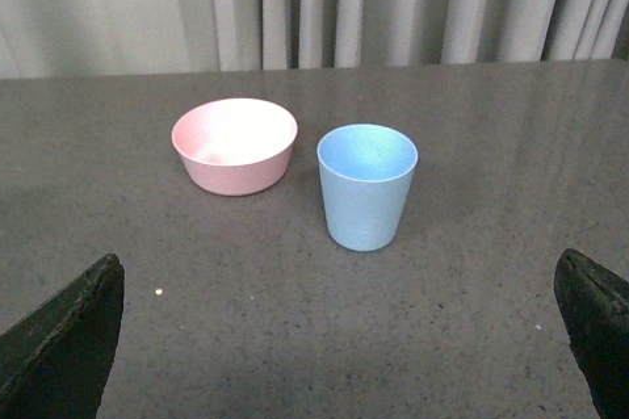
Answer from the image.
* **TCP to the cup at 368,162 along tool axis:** 0.307 m
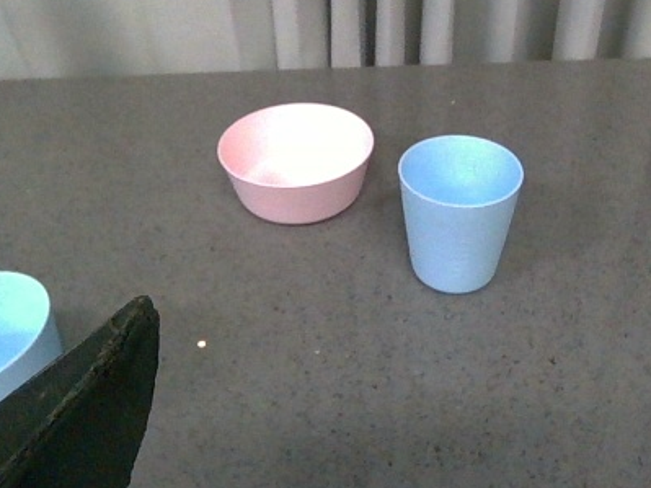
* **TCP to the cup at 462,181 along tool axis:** 0.307 m
